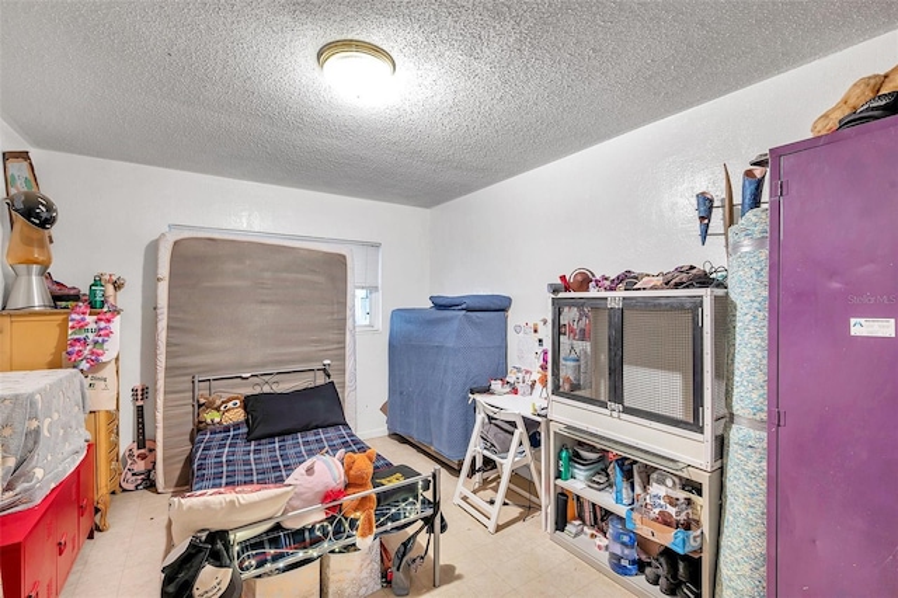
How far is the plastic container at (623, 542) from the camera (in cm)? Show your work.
Endpoints: (619, 516), (624, 576)
Physical size ~ 32.8 cm
Apparent size = sqrt((624 - 619)**2 + (576 - 516)**2) = 60 px
Focal length ~ 400 px
Distance = focal length * physical size / apparent size = 400 * 32.8 / 60 = 218.7 cm
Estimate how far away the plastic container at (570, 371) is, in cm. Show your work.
Endpoints: (570, 354), (570, 392)
Physical size ~ 23.9 cm
Apparent size = 392 - 354 = 38 px
Distance = focal length * physical size / apparent size = 400 * 23.9 / 38 = 251.6 cm
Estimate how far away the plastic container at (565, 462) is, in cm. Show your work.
Endpoints: (564, 445), (565, 480)
Physical size ~ 22.5 cm
Apparent size = sqrt((565 - 564)**2 + (480 - 445)**2) = 35 px
Distance = focal length * physical size / apparent size = 400 * 22.5 / 35 = 257.1 cm
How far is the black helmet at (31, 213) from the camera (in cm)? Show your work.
Endpoints: (6, 197), (58, 219)
Physical size ~ 34.1 cm
Apparent size = sqrt((58 - 6)**2 + (219 - 197)**2) = 56 px
Distance = focal length * physical size / apparent size = 400 * 34.1 / 56 = 243.6 cm
